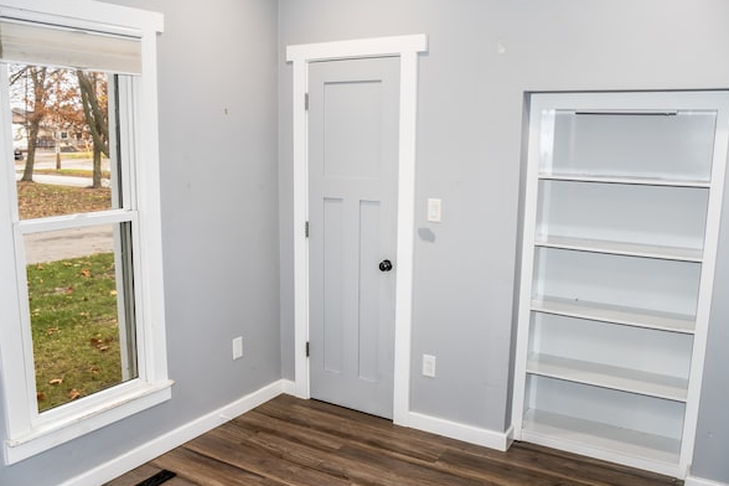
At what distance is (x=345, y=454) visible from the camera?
10.6 ft

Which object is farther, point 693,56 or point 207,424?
point 207,424

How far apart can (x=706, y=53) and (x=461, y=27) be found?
1096 mm

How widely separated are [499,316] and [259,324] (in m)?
1.44

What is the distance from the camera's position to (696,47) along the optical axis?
262 cm

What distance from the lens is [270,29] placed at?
11.9ft

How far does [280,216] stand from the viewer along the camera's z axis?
3.83m

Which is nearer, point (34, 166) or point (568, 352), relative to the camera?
point (34, 166)

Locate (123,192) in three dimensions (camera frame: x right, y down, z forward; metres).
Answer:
(-1.13, -0.24, 2.97)

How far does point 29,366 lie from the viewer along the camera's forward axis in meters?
2.58

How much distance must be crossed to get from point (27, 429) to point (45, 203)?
926mm

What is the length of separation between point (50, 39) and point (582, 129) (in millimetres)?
2471

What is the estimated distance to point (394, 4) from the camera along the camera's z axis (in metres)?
3.26

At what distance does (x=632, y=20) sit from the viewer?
273 cm

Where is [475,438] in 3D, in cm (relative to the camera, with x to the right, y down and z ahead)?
(59, 104, 336)

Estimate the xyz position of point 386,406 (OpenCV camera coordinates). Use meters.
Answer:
(0.12, 0.94, 3.62)

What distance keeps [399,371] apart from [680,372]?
145 centimetres

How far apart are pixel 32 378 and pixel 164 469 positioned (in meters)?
0.81

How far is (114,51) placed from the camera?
2.76 meters

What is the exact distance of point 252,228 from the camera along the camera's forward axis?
364 centimetres
